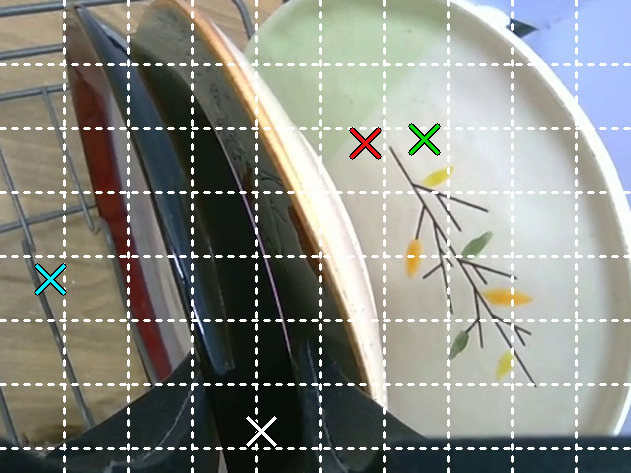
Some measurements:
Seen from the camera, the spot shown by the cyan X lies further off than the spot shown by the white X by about 0.160 meters.
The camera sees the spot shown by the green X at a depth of 0.179 meters.
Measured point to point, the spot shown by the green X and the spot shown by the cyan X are 0.206 meters apart.
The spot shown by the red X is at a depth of 0.197 meters.
